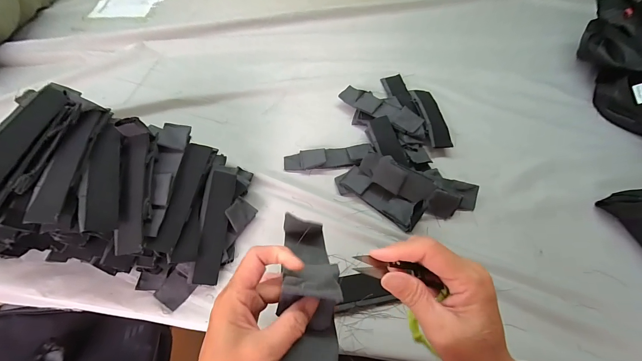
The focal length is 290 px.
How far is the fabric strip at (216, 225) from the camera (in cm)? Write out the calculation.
Edge pixels: (224, 166), (203, 284)
Physical size ≈ 19.8 cm
Apparent size = sqrt((224 - 203)^2 + (284 - 166)^2) = 120 px
Distance from the camera = focal length * physical size / apparent size = 290 * 19.8 / 120 = 47.9 cm
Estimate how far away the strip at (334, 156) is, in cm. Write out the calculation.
Edge pixels: (283, 160), (373, 151)
Physical size ≈ 18.2 cm
Apparent size = sqrt((373 - 283)^2 + (160 - 151)^2) = 90 px
Distance from the camera = focal length * physical size / apparent size = 290 * 18.2 / 90 = 58.6 cm
